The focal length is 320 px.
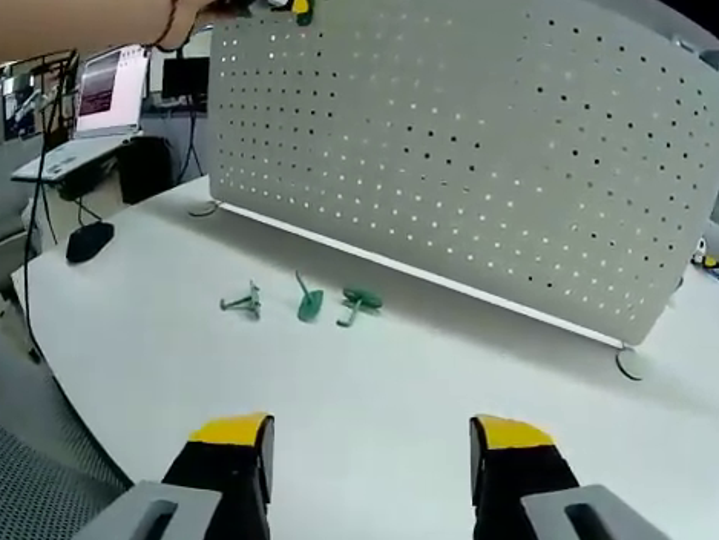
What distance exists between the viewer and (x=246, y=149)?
1.476ft

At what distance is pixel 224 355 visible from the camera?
0.273 meters

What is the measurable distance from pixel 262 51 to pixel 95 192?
131.72 inches

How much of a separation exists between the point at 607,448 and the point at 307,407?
28.3cm

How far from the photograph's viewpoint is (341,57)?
1.061 feet

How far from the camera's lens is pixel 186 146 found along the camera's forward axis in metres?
2.084

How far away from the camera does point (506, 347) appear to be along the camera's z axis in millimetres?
318

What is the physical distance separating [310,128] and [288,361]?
0.937ft

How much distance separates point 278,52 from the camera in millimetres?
352

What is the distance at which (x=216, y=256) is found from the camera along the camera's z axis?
40.3 cm

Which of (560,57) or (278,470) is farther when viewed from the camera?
(560,57)

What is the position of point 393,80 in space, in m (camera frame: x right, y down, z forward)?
(0.036, -0.209, 0.313)

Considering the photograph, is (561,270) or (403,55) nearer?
(403,55)

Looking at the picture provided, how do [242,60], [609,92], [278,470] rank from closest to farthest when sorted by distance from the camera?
1. [278,470]
2. [609,92]
3. [242,60]

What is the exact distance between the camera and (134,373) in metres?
0.233

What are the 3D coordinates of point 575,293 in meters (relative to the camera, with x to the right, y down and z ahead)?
(0.257, 0.029, 0.325)

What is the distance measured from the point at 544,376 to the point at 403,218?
24.5 centimetres

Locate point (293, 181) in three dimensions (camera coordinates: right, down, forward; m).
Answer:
(-0.093, -0.124, 0.438)

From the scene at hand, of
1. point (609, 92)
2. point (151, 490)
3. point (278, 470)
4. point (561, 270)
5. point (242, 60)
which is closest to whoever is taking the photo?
point (151, 490)

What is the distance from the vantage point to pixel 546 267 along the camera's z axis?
13.02 inches

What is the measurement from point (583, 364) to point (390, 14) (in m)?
0.451

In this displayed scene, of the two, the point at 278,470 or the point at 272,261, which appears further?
the point at 272,261

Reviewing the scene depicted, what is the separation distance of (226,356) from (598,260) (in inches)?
15.86
